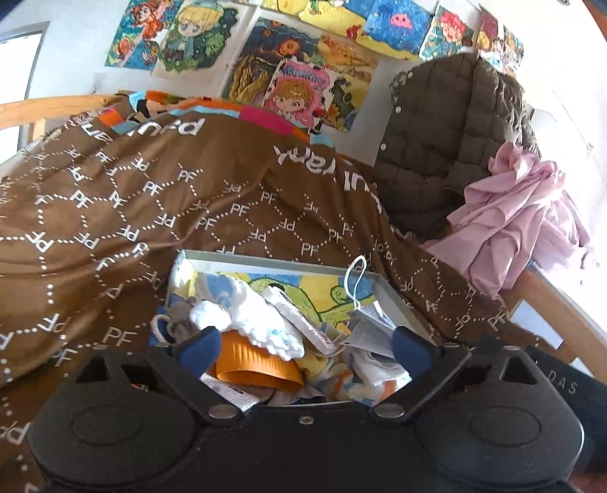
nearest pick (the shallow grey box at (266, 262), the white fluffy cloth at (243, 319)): The white fluffy cloth.
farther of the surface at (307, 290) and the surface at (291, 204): The surface at (291, 204).
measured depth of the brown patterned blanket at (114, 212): 37 cm.
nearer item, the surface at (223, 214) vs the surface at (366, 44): The surface at (223, 214).
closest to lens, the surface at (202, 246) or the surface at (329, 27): The surface at (202, 246).
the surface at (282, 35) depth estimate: 82 cm.
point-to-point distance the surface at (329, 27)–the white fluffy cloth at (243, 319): 114 cm.
